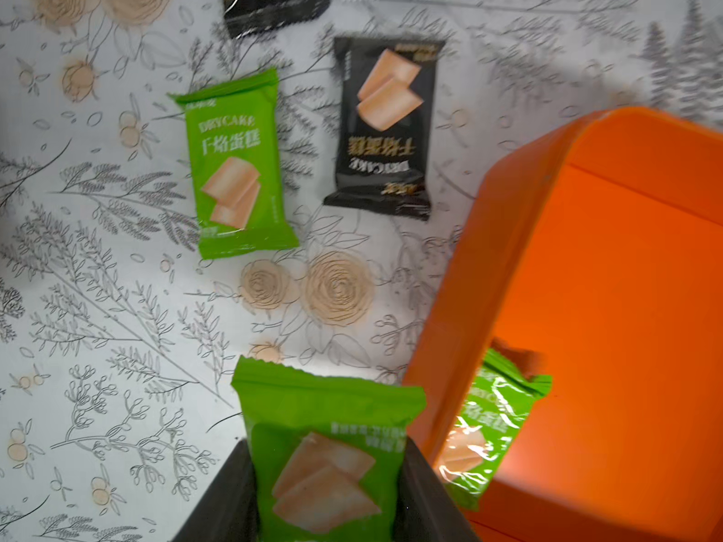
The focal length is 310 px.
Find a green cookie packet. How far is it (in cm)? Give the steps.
Position in the image: (230, 111)
Edges: (192, 174), (278, 158)
Size in the image = sqrt((278 - 192)^2 + (174 - 158)^2) = 87 px
True size ≈ 4.4 cm
Depth = focal length * true size / size in the image = 310 * 4.4 / 87 = 15.7 cm
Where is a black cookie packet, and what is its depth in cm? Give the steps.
Position in the image: (389, 67)
Edges: (341, 122), (430, 129)
Size in the image = sqrt((430 - 341)^2 + (129 - 122)^2) = 89 px
True size ≈ 4.2 cm
Depth = focal length * true size / size in the image = 310 * 4.2 / 89 = 14.6 cm
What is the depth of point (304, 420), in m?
0.079
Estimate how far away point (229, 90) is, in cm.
14.9
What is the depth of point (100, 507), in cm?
19.2
